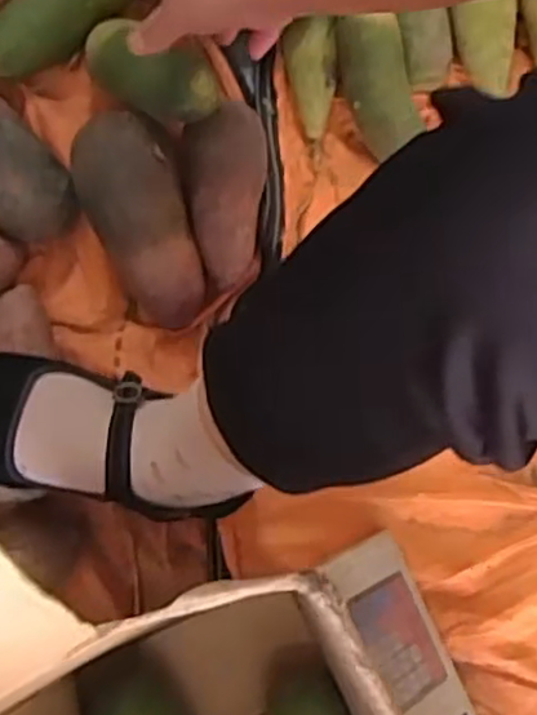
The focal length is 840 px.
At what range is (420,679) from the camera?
57.2 centimetres

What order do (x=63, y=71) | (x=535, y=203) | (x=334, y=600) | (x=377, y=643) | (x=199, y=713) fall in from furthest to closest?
1. (x=63, y=71)
2. (x=377, y=643)
3. (x=199, y=713)
4. (x=334, y=600)
5. (x=535, y=203)

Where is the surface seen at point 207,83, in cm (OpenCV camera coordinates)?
(-4.3, -19.3, 59.0)

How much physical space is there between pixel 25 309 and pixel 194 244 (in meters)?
0.14

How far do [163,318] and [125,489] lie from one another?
0.565 ft

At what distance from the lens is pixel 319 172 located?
70.0 centimetres

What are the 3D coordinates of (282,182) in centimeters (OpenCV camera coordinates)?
(1.1, -14.2, 68.2)

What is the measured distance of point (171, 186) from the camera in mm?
611

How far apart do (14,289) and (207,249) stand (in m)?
0.15

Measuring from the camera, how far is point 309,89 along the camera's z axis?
0.69 m

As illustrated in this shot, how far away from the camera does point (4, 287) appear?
63.9 cm

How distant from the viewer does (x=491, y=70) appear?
70.4cm

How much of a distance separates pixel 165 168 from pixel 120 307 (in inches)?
4.68

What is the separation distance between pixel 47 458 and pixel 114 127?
26.0cm

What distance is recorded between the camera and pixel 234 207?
0.63 meters

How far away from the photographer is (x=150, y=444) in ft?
1.65

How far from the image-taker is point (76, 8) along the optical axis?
678mm

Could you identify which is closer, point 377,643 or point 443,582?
point 377,643

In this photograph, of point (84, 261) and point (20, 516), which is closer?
point (20, 516)

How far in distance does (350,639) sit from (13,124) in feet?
1.71

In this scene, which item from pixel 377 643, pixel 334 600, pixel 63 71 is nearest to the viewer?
pixel 334 600

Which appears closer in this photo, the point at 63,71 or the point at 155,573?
the point at 155,573

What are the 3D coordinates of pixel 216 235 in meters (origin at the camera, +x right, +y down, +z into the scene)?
(-0.039, -0.092, 0.632)
